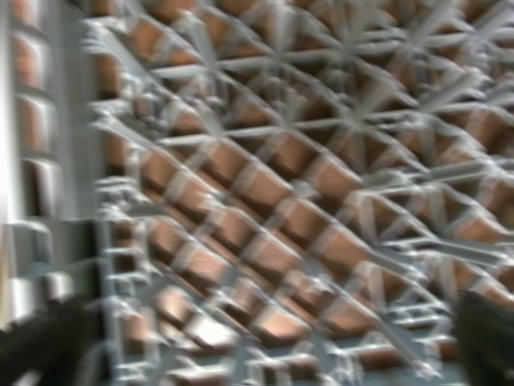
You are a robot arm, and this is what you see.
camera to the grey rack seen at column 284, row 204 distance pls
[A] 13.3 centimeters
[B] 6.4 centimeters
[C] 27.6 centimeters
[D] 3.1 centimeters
[C] 27.6 centimeters
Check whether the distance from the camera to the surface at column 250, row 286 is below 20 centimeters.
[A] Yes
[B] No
[B] No
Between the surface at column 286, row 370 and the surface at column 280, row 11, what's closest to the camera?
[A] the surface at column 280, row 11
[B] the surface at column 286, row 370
[A] the surface at column 280, row 11
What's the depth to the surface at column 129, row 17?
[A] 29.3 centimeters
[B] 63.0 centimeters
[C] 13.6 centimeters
[A] 29.3 centimeters
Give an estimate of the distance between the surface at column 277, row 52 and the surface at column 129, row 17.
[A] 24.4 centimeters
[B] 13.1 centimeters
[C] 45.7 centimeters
[B] 13.1 centimeters
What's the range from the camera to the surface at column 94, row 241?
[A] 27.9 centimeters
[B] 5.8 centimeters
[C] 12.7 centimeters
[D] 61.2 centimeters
[A] 27.9 centimeters
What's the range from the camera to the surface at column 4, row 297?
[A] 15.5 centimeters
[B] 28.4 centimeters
[B] 28.4 centimeters
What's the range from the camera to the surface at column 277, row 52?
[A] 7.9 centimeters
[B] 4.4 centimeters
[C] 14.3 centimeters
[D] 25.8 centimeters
[D] 25.8 centimeters
